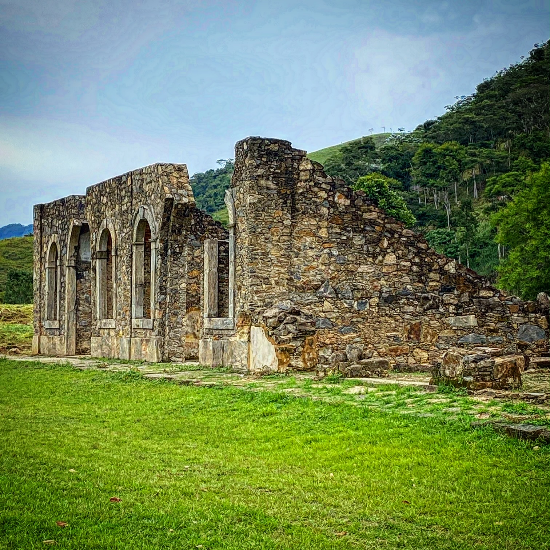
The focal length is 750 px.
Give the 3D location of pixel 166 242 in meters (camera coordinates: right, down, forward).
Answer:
(-2.57, -0.77, 17.75)

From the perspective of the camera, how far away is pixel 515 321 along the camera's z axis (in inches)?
553

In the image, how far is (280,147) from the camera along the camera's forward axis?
14688 millimetres

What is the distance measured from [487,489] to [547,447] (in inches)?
39.7

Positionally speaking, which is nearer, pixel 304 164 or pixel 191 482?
pixel 191 482

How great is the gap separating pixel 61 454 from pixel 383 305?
29.1ft

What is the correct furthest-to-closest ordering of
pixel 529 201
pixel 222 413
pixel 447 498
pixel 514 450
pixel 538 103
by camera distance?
pixel 538 103 > pixel 529 201 > pixel 222 413 > pixel 514 450 > pixel 447 498

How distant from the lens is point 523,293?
3566 cm

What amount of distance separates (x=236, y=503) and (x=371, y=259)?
10013mm

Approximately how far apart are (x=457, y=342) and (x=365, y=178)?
1482 inches

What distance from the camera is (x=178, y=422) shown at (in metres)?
8.36

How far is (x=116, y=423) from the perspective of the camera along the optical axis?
27.8 feet

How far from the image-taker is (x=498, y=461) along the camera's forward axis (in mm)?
5645

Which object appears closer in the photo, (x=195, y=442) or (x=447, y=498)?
(x=447, y=498)

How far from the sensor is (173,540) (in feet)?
14.0

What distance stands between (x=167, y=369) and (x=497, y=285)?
28.1 meters

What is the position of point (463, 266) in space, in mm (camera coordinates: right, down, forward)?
(3611, -171, 14375)

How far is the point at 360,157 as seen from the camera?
67438mm

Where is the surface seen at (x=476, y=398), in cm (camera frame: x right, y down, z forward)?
(218, 134, 811)

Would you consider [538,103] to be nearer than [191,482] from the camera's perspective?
No

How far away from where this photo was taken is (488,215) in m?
53.8

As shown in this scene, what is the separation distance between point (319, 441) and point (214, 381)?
16.9ft

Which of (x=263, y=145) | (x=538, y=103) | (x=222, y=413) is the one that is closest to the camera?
(x=222, y=413)
